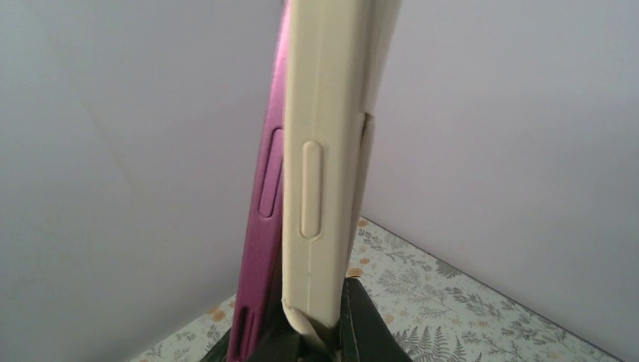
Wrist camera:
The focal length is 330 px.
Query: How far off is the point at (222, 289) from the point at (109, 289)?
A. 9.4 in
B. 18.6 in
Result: A. 9.4 in
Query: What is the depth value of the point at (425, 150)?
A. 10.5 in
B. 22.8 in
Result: B. 22.8 in
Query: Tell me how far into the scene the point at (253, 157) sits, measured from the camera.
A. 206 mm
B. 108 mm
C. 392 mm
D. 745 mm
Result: D. 745 mm
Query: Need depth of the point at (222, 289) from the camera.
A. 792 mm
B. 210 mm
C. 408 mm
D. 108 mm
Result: A. 792 mm
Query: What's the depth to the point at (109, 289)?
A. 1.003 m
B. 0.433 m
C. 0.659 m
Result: C. 0.659 m
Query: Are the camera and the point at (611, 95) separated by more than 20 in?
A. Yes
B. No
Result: B. No
